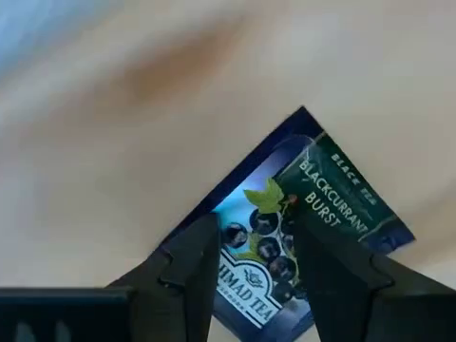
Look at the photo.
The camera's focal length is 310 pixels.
- Would you say the dark tea sachet at 308,228 is less than 1 centimetre from the gripper's fingertips?
- No
